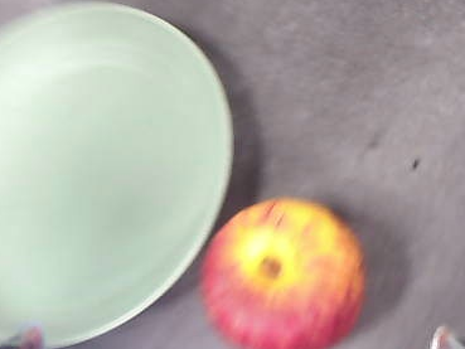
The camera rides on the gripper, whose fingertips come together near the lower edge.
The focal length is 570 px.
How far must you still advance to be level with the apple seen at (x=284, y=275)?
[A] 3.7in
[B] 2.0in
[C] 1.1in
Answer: [A] 3.7in
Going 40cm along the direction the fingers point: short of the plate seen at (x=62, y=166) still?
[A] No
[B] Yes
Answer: [A] No
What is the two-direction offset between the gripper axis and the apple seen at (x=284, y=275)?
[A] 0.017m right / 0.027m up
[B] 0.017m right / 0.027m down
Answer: [B] 0.017m right / 0.027m down
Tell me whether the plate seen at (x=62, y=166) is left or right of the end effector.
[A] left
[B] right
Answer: [A] left
